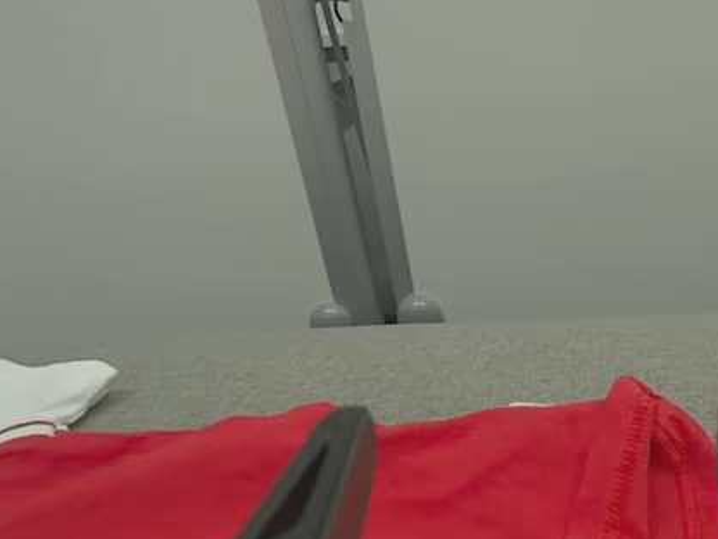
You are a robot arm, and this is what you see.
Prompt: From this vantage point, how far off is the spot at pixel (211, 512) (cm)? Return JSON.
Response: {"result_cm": 29.6}

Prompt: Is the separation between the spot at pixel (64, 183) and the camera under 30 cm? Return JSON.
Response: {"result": false}

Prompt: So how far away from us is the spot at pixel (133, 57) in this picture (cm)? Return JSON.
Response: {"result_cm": 71.8}

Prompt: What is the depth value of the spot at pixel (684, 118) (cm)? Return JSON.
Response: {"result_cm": 61.4}

